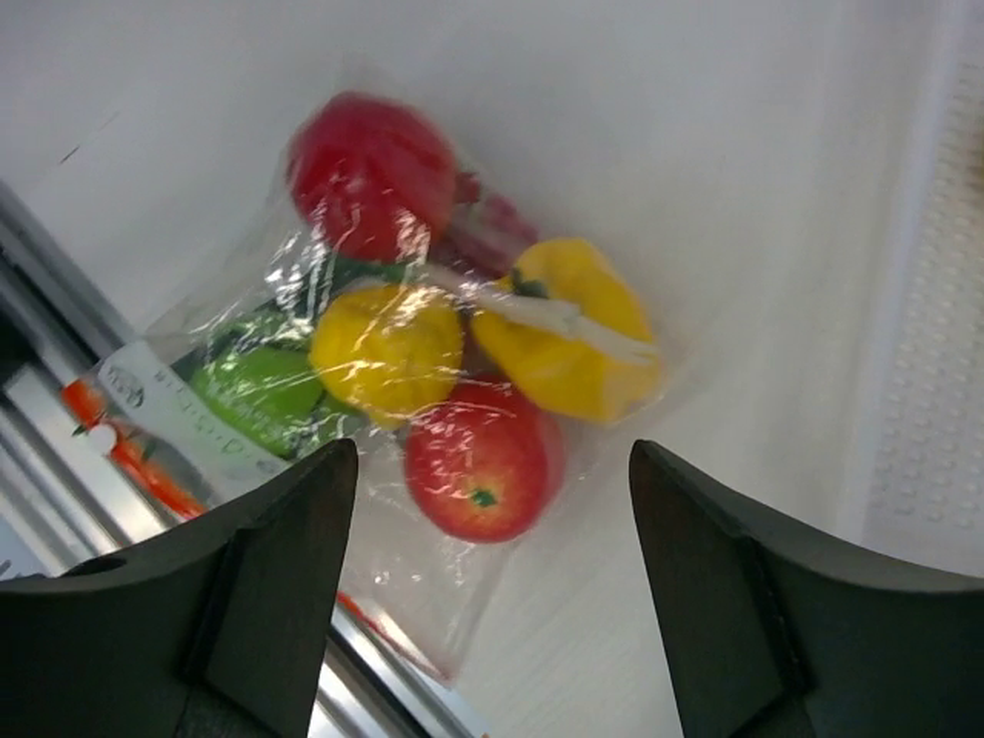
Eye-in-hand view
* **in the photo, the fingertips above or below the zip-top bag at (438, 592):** above
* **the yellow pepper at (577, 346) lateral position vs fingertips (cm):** right by 3.5
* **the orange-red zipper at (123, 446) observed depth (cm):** 31.6
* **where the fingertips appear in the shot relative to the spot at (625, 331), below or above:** below
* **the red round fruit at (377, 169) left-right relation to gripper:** left
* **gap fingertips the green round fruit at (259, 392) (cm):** 15.8
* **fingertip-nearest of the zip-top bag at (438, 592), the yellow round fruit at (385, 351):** yellow round fruit
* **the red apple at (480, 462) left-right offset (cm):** left by 0.6
